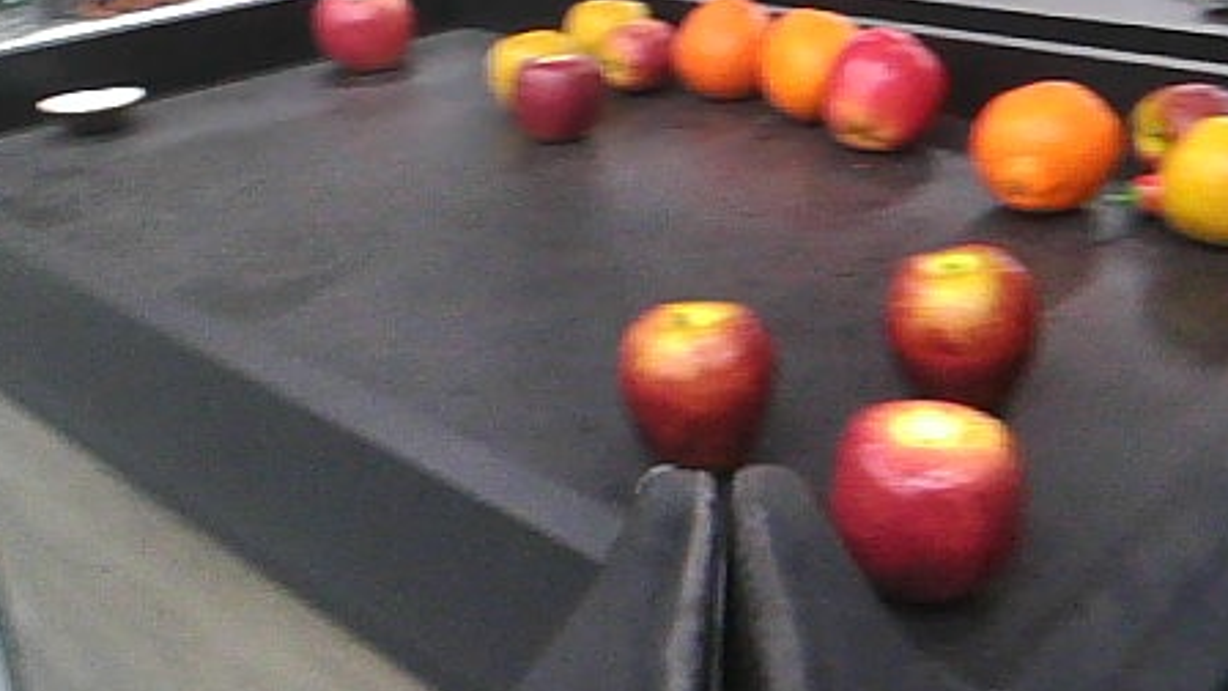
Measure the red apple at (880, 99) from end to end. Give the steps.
True size ≈ 9.6 cm
Edges: (857, 146), (912, 36)
Apparent size = √((912 − 857)² + (146 − 36)²) = 123 px
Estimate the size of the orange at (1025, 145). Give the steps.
True size ≈ 10.3 cm
Edges: (968, 145), (1125, 145)
Apparent size = 1125 − 968 = 157 px
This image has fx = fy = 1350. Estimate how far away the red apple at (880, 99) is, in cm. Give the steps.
Depth = focal length × true size / apparent size = 1350 × 9.6 / 123 = 105.4 cm
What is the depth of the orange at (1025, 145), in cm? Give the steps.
Depth = focal length × true size / apparent size = 1350 × 10.3 / 157 = 88.6 cm
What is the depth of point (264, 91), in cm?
134.5
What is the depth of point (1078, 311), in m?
0.787
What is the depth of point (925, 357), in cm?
64.8
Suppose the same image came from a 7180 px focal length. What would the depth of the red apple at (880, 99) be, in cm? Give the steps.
Depth = focal length × true size / apparent size = 7180 × 9.6 / 123 = 560.4 cm
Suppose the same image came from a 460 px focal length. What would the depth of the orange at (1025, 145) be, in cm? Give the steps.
Depth = focal length × true size / apparent size = 460 × 10.3 / 157 = 30.2 cm
